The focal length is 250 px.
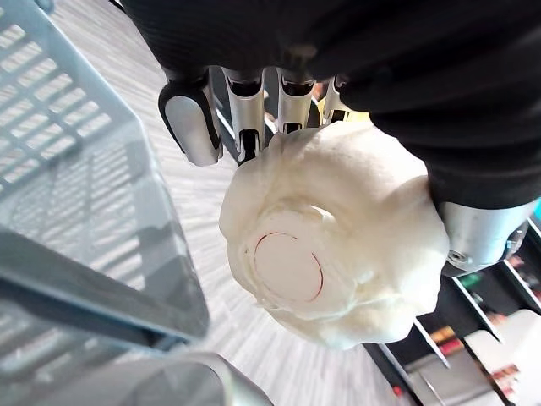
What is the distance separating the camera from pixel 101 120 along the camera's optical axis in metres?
0.274

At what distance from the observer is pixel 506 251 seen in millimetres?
97

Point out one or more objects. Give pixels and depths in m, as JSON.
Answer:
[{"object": "yellow-leaved napa cabbage", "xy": [337, 245], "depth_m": 0.088}]

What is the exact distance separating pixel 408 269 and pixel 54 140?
34.2 centimetres

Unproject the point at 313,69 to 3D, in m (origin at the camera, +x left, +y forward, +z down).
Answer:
(-0.009, 0.065, -0.036)

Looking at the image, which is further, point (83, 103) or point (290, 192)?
point (83, 103)

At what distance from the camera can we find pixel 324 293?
0.095 metres

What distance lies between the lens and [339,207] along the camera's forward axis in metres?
0.092

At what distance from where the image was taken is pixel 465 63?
1.79 inches

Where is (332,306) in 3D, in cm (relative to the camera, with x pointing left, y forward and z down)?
(-2.0, 9.3, 3.5)

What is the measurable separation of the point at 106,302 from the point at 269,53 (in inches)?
4.79

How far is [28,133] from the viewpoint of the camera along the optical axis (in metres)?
0.252

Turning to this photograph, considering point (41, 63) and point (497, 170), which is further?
point (41, 63)

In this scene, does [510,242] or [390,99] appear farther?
[510,242]

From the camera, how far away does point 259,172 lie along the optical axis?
106mm

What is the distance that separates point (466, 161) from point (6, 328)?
248 mm

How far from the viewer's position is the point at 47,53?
0.229 m

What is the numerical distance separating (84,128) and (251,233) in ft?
0.915
